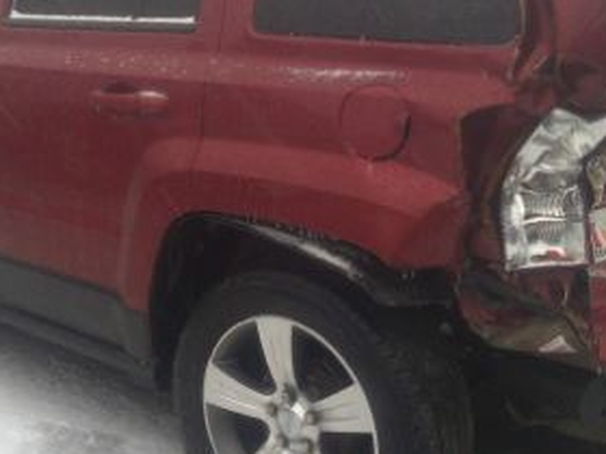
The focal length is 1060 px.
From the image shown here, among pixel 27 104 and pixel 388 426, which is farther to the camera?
pixel 27 104

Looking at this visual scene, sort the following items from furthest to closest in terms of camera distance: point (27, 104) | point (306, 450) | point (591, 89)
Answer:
point (27, 104)
point (306, 450)
point (591, 89)

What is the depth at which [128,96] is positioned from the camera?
267 centimetres

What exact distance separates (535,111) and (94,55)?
1.27 m

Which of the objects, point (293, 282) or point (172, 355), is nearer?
point (293, 282)

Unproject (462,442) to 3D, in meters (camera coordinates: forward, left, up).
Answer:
(2.31, -0.34, -0.46)

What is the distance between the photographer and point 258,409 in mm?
2539

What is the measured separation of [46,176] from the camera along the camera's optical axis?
2928 mm

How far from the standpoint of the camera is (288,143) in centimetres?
235

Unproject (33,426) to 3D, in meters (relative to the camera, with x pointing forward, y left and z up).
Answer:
(3.25, 0.83, -0.62)

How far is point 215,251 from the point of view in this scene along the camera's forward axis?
269 cm

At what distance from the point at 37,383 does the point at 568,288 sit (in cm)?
208

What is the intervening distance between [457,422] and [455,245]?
0.43m

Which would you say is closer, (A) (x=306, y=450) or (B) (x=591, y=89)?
(B) (x=591, y=89)

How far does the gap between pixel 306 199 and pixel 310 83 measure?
0.26 meters

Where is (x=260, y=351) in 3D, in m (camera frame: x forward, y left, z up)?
(2.62, 0.10, -0.31)

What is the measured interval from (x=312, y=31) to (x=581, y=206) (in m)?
0.72

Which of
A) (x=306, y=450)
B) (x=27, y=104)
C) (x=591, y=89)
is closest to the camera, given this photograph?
(x=591, y=89)

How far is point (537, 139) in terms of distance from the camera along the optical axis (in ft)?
6.81

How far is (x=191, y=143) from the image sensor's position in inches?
99.8

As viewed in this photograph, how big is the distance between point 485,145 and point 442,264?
0.81 feet

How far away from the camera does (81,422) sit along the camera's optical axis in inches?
130

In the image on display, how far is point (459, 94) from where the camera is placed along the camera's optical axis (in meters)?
2.12
